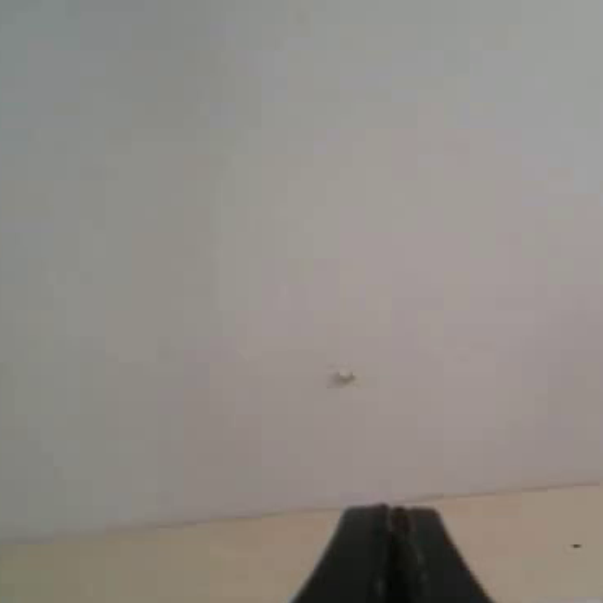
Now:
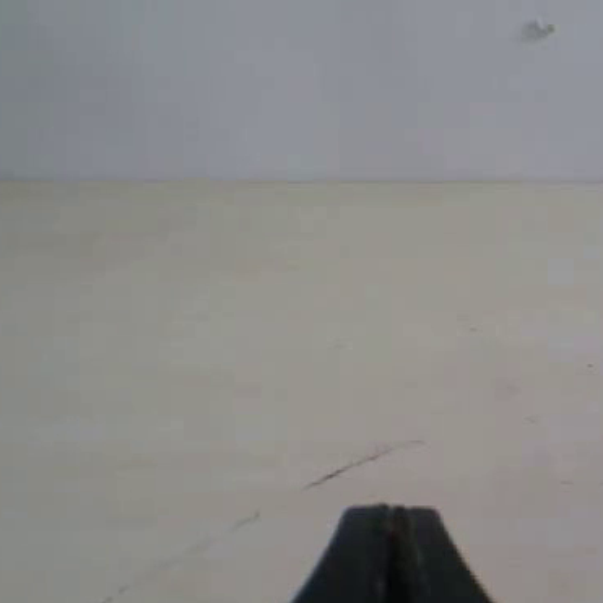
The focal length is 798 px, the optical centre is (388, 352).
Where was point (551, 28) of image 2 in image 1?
[353, 376]
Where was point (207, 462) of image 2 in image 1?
out of view
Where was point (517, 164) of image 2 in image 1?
[341, 495]
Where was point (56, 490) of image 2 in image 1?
out of view
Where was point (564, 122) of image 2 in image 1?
[379, 454]
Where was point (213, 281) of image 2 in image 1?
out of view
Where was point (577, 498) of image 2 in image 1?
out of view
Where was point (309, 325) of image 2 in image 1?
out of view
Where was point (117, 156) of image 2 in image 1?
out of view
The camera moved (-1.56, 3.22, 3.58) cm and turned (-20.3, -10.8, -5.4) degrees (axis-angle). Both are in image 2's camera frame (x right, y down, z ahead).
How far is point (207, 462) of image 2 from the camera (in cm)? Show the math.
In image 1: out of view, so can't triangulate
Depth ≈ 38.2 cm
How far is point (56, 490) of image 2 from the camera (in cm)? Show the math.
In image 1: out of view, so can't triangulate
Depth ≈ 36.4 cm
